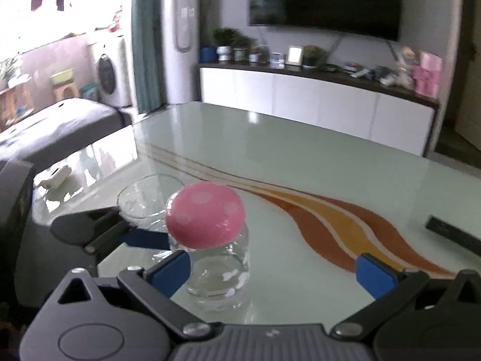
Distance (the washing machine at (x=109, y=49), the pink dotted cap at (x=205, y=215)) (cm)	378.2
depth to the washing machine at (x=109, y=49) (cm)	253.7
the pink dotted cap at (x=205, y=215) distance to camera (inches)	6.5
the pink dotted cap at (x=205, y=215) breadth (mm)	55
